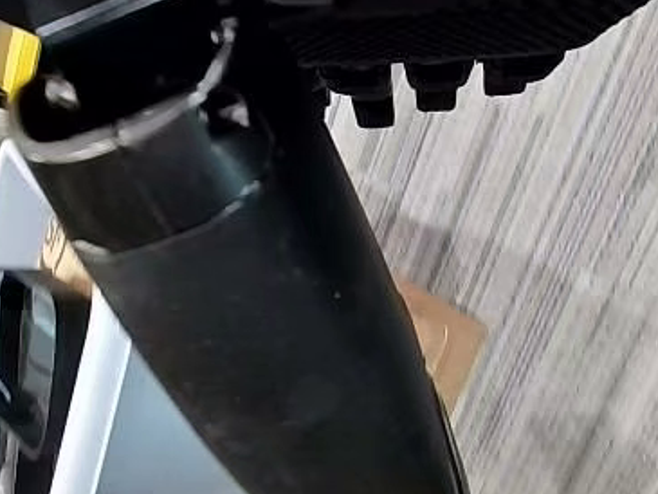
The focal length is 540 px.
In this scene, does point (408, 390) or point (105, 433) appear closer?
point (408, 390)

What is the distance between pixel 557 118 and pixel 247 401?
691mm

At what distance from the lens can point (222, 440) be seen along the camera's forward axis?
6.8 cm

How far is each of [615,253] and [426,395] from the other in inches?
23.53

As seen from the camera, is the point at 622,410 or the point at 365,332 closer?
the point at 365,332

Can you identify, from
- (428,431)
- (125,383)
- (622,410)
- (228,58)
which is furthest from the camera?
(622,410)

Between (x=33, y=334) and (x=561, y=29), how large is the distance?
2.000ft

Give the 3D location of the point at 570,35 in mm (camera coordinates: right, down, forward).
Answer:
(30, -26, 64)

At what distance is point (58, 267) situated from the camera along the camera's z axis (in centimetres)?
60.9

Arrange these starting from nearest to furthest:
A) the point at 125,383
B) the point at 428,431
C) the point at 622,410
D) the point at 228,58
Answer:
the point at 228,58 < the point at 428,431 < the point at 125,383 < the point at 622,410

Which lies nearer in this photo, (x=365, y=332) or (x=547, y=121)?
(x=365, y=332)

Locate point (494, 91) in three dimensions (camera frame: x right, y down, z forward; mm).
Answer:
(34, -32, 109)

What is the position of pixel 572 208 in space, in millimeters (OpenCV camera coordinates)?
(294, -49, 630)

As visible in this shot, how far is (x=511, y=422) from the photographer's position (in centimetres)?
65.4

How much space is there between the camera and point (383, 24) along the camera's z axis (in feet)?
0.20

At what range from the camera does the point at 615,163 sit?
59.7 centimetres

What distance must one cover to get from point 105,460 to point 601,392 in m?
0.49

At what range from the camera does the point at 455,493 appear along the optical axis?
8.2 centimetres

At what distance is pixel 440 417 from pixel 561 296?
23.94 inches

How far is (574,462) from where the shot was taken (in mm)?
591

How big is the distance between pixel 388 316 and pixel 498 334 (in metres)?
0.66

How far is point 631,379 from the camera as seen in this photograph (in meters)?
0.56

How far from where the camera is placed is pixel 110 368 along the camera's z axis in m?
0.37
